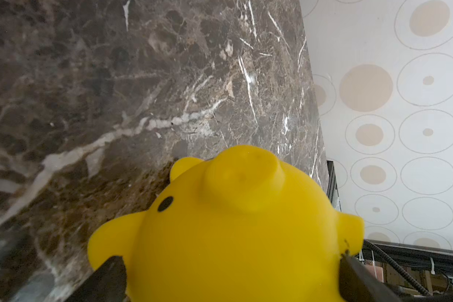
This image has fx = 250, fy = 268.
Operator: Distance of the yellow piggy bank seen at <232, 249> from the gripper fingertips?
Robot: Looks like 0.021 m.
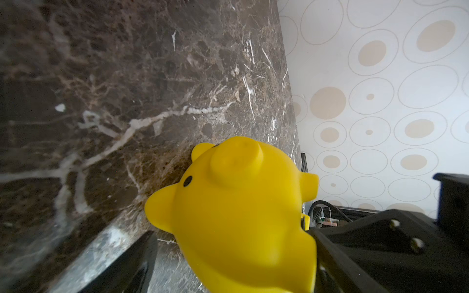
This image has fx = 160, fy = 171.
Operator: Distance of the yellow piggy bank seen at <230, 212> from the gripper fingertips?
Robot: Looks like 0.023 m.
